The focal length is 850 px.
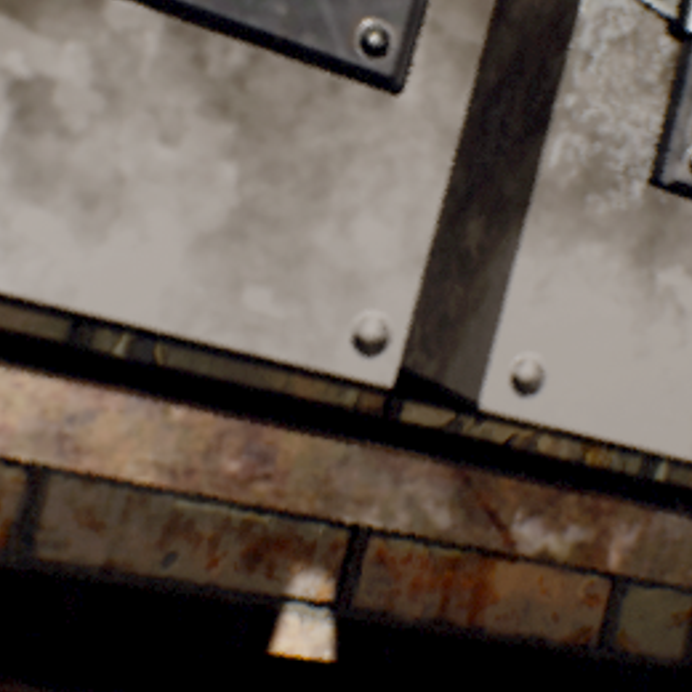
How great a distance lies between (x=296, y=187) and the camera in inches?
19.6

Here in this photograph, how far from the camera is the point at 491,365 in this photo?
0.56m

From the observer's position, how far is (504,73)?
622mm

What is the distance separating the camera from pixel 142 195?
0.47 metres

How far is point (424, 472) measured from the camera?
558 millimetres

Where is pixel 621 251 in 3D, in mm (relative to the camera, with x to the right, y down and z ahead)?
(186, -68, 577)

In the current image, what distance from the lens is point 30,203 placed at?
0.45m

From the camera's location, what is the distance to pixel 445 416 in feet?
2.96

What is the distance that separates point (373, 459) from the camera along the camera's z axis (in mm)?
546

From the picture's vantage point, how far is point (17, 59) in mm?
438

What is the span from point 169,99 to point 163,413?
18 centimetres

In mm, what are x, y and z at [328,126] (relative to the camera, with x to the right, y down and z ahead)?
(-11, -135, 498)

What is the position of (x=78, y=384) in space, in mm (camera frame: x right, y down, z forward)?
(-148, 17, 482)

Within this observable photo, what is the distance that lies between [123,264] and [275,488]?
0.53 ft

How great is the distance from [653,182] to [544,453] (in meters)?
0.44
